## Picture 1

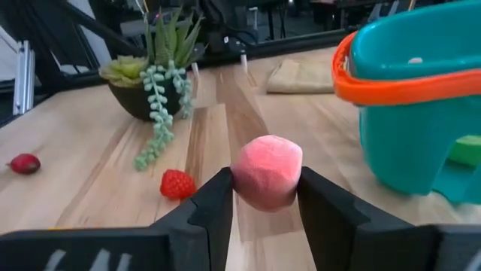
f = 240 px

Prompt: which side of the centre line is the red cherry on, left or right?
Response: Left.

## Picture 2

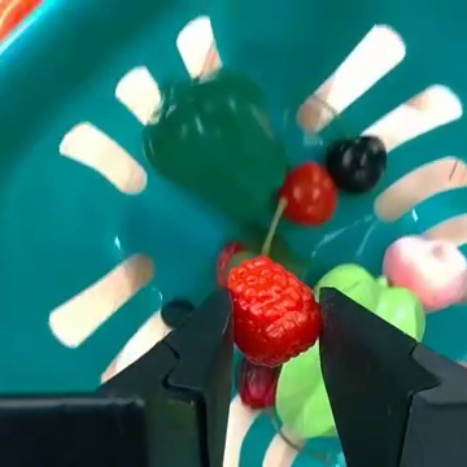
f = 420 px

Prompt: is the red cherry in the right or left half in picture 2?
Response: Right.

